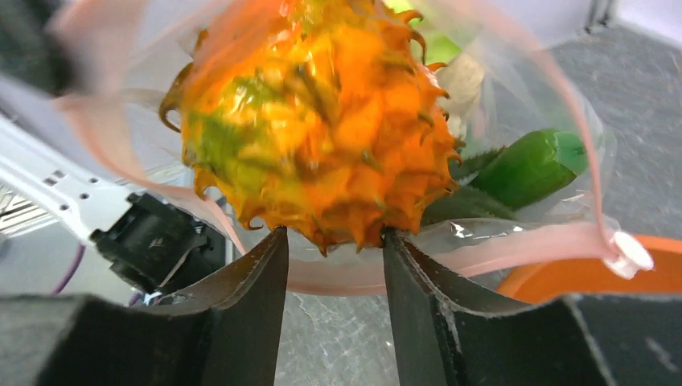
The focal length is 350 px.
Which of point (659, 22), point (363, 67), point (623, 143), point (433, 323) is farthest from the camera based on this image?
point (659, 22)

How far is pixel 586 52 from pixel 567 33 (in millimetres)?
132

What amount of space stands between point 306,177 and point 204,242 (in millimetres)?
401

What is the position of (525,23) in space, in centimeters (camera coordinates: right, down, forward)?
(34.0, -31.1, 62.9)

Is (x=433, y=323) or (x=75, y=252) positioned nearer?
(x=433, y=323)

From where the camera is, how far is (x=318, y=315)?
380 mm

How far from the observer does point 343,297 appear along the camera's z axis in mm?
386

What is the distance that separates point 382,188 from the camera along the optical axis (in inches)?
4.27

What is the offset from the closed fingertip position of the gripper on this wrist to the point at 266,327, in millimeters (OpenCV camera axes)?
(-20, 22, -49)

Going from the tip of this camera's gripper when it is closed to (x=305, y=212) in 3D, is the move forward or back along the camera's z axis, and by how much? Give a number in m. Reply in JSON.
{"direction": "back", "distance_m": 0.042}

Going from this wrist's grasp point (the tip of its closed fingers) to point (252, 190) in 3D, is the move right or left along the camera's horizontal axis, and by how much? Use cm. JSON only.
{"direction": "left", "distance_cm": 2.6}

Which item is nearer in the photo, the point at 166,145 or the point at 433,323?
the point at 433,323

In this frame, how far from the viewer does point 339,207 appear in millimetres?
107

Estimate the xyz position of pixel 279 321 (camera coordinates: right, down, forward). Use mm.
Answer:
(-21, 45, 123)

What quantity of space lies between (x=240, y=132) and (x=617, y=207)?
0.423 m

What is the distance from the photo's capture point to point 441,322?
0.214ft

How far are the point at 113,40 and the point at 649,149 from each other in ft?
1.732

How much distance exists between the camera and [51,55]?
0.074 meters

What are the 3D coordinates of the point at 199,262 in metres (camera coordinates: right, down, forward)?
(-0.166, 0.081, 0.412)

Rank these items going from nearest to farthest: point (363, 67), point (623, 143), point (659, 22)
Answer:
point (363, 67), point (623, 143), point (659, 22)

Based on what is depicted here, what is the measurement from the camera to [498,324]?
0.044 meters

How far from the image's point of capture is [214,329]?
0.060 m

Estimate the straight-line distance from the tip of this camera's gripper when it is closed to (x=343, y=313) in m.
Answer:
0.251

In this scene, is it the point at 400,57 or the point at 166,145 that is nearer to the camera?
the point at 400,57

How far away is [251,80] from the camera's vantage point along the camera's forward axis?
0.102 m

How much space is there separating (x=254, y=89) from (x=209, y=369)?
7.4cm

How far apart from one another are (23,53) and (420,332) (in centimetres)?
10.7
